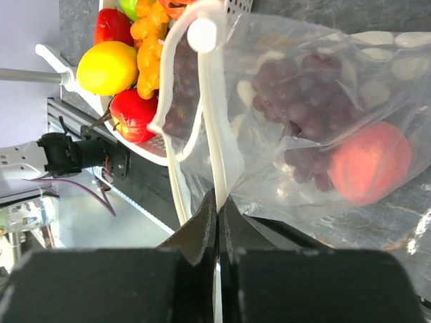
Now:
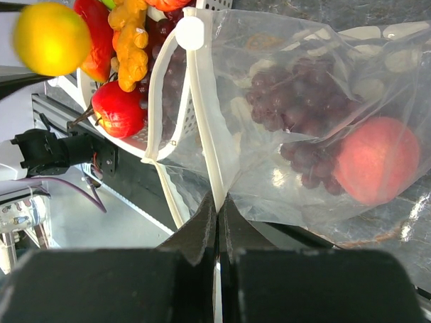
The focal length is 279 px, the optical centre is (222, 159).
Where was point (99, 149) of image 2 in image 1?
[111, 153]
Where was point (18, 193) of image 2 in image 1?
[28, 194]
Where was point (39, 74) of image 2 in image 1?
moved
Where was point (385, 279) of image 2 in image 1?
on the gripper
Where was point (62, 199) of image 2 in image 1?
[71, 201]
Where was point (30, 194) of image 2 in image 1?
[40, 195]
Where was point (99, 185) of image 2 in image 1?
[109, 189]
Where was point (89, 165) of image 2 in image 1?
[101, 168]
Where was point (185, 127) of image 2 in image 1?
[200, 134]
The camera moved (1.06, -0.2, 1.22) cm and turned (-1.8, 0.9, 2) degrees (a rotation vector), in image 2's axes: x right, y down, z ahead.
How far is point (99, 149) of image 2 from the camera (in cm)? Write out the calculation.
Match in image 1: (111, 153)
Lens distortion: small
Without the rotation = (111, 153) rotated by (1.8, -0.9, -2) degrees = (105, 148)
Parallax in x = 105 - 99 = 6 px, too small to triangulate
Estimated depth ~ 60.0 cm
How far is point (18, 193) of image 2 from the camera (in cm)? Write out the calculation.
Match in image 1: (28, 194)
Lens distortion: small
Without the rotation = (28, 194) rotated by (1.8, -0.9, -2) degrees = (23, 192)
Parallax in x = 23 - 18 = 5 px, too small to triangulate
Estimated depth ~ 83.9 cm
